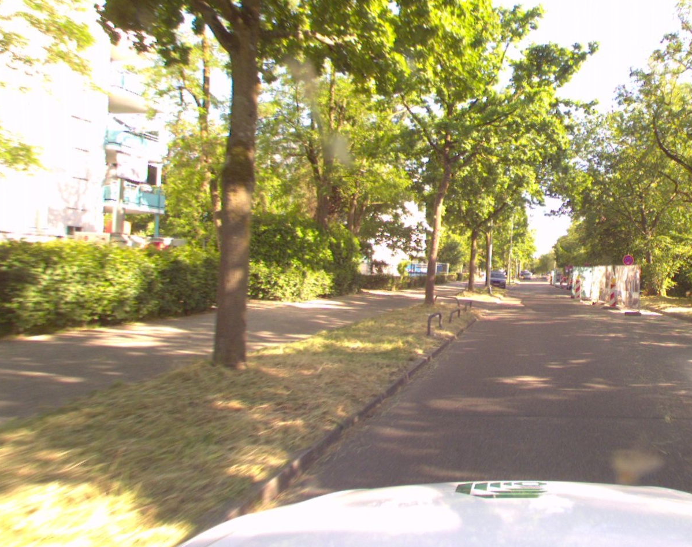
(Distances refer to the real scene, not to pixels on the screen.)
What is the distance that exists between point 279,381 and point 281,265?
18882 mm

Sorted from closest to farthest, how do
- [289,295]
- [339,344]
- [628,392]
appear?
[628,392], [339,344], [289,295]

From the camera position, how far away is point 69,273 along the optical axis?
1123 cm

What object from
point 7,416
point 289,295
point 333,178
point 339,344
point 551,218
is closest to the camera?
point 7,416

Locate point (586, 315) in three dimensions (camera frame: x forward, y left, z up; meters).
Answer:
(18.50, -8.49, -1.52)

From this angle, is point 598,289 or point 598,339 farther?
point 598,289

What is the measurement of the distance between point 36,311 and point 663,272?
31608 mm

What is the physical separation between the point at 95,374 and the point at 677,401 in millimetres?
7038

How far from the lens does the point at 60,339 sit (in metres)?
10.8

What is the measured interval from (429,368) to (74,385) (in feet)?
15.2

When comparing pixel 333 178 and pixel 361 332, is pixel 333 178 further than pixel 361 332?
Yes

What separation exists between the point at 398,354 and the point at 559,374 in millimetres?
2693

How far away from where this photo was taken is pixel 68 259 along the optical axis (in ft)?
36.7

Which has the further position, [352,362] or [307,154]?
[307,154]

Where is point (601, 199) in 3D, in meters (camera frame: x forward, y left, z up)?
(34.41, -16.89, 4.92)

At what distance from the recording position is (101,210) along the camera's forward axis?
3132cm

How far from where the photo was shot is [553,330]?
13.9 metres

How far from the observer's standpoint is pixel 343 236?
2653 centimetres

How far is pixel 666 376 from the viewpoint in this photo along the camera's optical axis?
7.32 m

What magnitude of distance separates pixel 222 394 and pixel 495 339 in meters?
7.92

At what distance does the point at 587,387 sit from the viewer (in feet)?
22.7

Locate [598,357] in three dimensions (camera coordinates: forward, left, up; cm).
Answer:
(934, -452, -151)

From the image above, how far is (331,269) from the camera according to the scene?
24.2 meters
